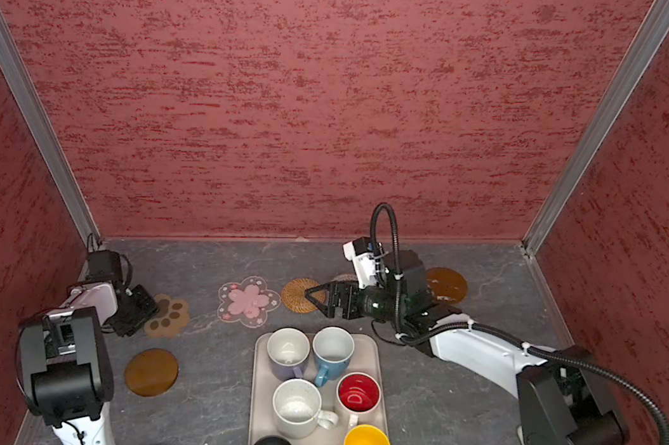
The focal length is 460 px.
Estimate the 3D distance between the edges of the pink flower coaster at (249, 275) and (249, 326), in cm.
14.1
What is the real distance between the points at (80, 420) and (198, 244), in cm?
71.1
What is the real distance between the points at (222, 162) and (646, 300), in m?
0.916
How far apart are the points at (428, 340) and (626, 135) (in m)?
0.653
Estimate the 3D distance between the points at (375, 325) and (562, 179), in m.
0.635
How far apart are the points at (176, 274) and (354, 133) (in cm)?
55.5
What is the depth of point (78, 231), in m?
1.223
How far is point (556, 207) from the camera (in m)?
1.158
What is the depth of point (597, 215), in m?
1.013
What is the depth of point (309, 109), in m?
0.965
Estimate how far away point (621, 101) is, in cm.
93.2
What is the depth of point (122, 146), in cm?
105.0
